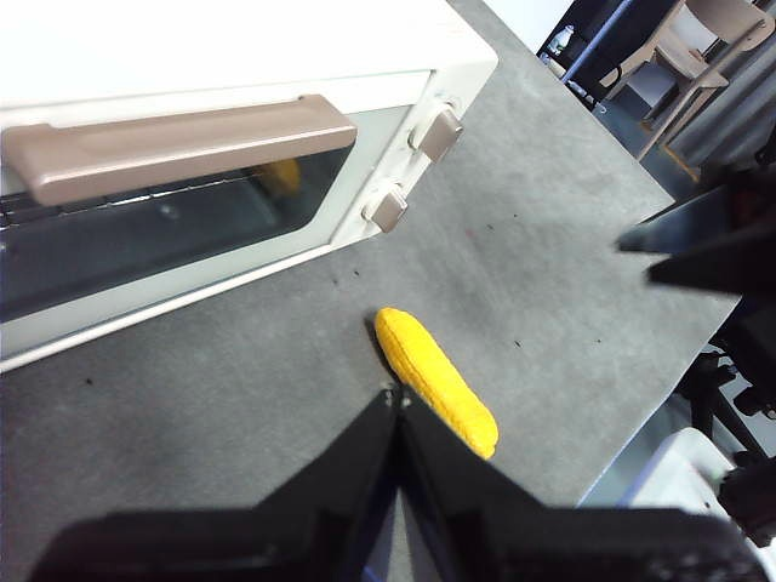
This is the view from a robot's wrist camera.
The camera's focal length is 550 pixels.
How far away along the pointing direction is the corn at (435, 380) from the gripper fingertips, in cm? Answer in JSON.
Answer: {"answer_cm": 24.5}
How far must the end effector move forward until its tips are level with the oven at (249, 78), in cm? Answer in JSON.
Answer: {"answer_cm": 13.2}
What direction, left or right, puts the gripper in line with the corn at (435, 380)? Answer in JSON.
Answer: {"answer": "right"}
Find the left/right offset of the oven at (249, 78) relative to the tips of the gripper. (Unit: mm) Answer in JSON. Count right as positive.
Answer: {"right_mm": -60}
